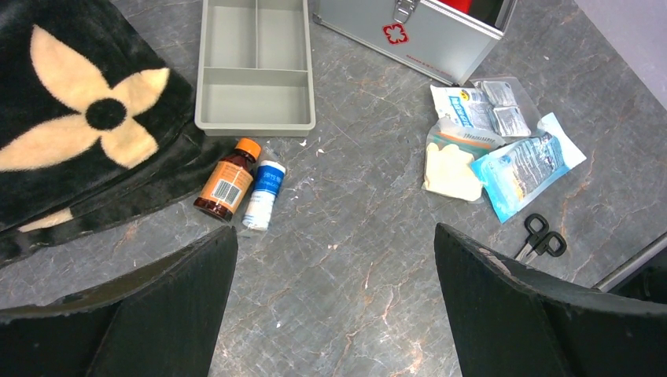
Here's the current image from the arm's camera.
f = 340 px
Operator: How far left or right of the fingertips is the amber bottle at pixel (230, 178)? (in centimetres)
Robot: left: 11.9
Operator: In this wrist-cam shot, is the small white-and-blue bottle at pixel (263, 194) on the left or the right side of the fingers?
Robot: left
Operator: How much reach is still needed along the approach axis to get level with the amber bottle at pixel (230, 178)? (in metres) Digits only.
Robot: 0.171
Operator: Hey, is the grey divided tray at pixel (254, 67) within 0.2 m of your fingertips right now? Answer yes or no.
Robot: No
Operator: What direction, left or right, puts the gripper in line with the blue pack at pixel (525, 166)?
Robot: right
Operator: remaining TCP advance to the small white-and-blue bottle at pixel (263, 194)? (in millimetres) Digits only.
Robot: 166
